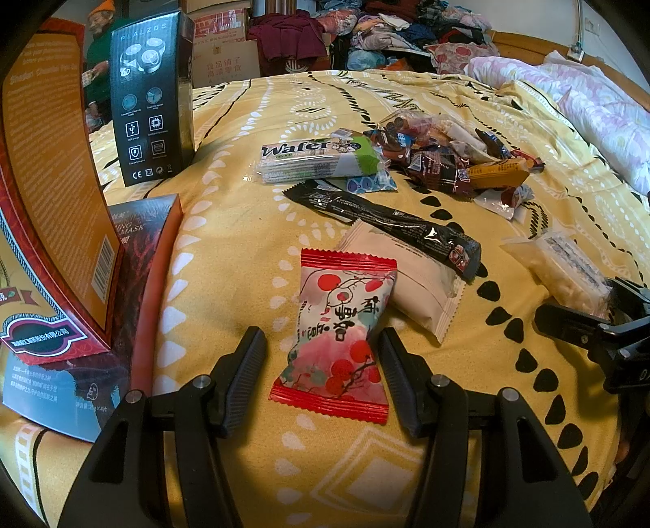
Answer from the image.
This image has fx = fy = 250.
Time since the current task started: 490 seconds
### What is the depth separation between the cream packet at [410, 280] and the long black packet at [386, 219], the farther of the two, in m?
0.033

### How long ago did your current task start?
490 seconds ago

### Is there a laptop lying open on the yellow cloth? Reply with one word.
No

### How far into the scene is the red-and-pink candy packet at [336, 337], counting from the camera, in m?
0.096

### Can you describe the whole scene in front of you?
I'm looking at a yellow patterned cloth with small wrapped snacks and packets scattered across it, and a red and pink packet sits near my black gripper fingers. Several boxes stand on the left. Behind them are cardboard boxes and a heap of clothes and fabric.

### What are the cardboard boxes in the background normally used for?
Storing or shipping things

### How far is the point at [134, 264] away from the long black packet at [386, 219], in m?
0.155

